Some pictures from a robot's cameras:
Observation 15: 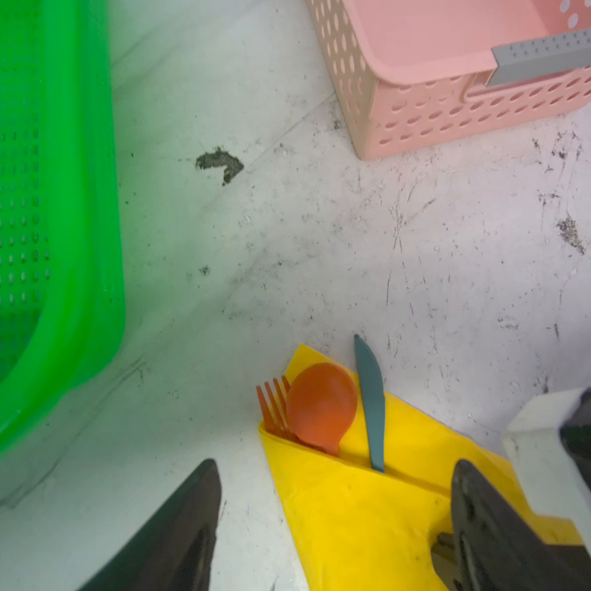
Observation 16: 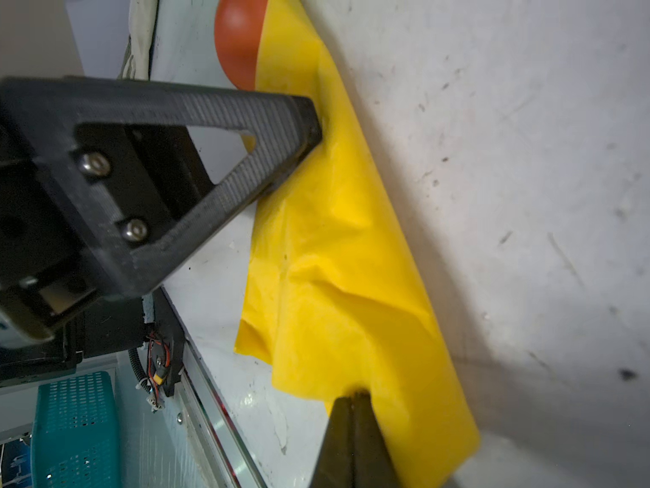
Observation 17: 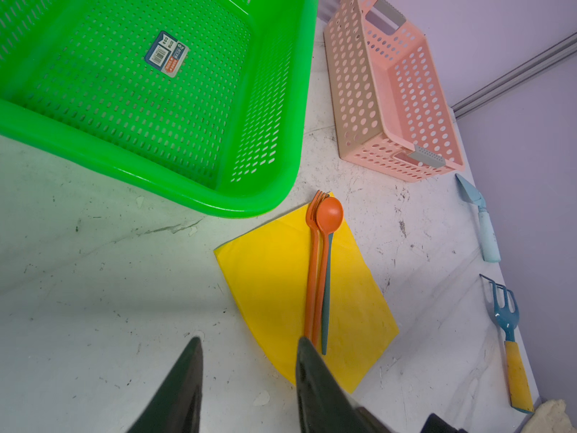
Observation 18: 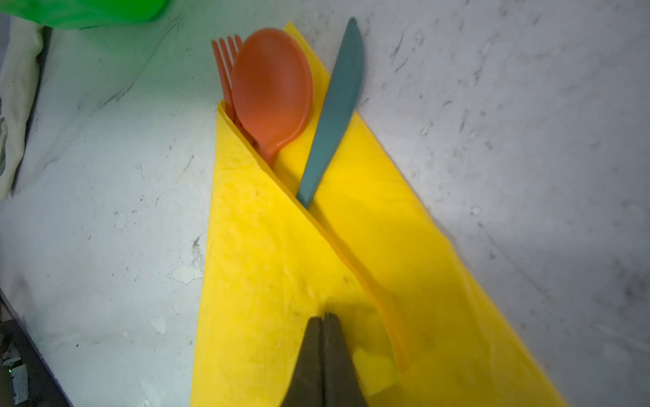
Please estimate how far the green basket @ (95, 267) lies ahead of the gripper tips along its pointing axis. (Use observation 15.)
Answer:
~4.7 cm
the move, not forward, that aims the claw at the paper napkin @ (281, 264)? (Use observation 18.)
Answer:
1.7 cm left and 1.7 cm up
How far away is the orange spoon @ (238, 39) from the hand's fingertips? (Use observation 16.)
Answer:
~14.3 cm
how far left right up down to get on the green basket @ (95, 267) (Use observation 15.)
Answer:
8.4 cm left and 4.2 cm up
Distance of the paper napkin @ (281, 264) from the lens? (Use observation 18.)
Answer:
~10.2 cm
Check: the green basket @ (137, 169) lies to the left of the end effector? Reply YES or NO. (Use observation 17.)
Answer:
YES
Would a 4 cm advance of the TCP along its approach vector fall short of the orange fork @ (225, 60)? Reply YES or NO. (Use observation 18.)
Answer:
YES
